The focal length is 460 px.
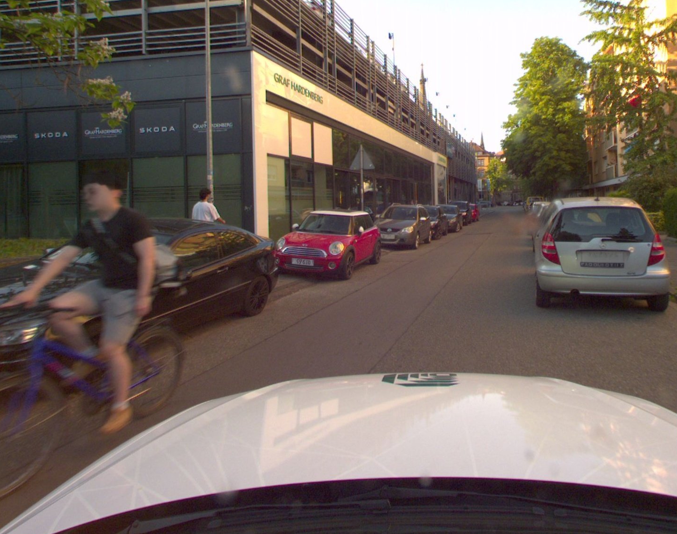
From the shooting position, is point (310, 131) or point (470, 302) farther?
point (310, 131)

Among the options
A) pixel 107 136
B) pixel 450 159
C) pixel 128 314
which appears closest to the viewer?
pixel 128 314

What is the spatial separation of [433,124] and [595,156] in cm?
1917

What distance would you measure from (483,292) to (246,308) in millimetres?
3790

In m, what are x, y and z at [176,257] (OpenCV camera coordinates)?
(-1.23, -0.10, 3.86)

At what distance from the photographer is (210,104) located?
1314 centimetres

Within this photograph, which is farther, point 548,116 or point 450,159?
point 450,159

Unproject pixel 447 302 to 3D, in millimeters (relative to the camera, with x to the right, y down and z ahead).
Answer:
(1718, 544, 7026)

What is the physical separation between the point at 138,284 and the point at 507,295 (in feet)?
17.8

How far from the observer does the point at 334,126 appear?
18.0 m

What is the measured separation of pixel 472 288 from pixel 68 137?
42.1 ft

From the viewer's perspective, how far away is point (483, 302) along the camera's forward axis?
6.85 metres

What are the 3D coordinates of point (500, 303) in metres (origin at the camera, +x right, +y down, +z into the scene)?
(2.47, 0.56, 6.75)

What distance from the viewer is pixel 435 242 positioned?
1831 centimetres

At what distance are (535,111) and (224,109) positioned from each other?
33.3 metres

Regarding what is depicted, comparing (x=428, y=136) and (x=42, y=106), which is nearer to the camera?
(x=42, y=106)

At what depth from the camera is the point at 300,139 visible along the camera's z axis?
15496 millimetres

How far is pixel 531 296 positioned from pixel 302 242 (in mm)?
4856

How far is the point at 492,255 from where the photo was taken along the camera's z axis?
12.5 meters

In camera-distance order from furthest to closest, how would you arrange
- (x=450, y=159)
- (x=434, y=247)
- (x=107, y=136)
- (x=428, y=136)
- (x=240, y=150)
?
1. (x=450, y=159)
2. (x=428, y=136)
3. (x=434, y=247)
4. (x=107, y=136)
5. (x=240, y=150)

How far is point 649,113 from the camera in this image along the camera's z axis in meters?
19.0

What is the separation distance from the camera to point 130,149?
14.1 m

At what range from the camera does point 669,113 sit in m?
20.7
